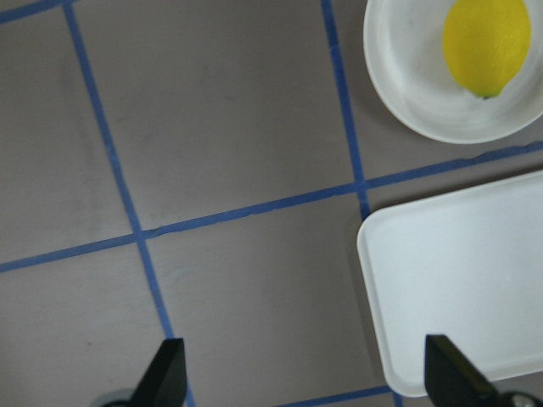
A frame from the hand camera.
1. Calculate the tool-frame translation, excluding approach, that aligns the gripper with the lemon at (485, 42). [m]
right 0.156 metres; up 0.167 metres
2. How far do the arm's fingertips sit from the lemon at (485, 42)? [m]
0.285 metres
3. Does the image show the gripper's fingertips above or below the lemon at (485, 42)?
below
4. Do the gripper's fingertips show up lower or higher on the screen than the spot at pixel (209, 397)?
higher
